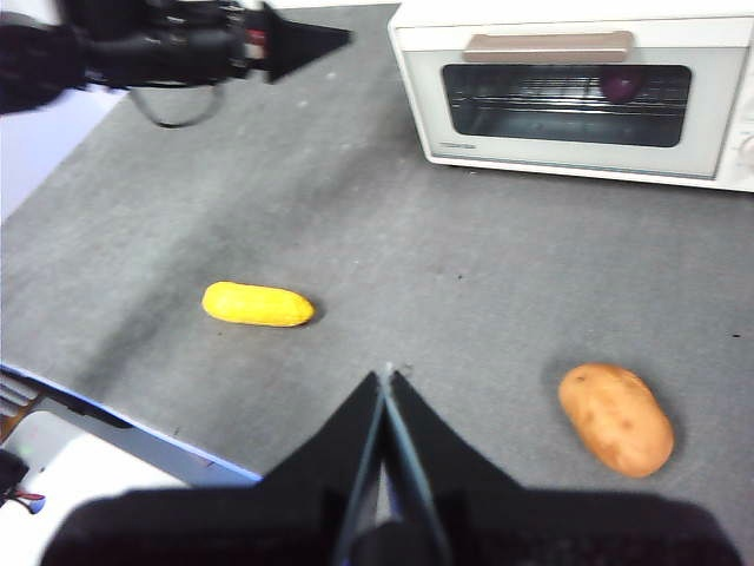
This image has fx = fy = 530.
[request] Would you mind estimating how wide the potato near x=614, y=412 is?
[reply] 61 mm.
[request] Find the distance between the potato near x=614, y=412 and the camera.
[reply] 384 mm.
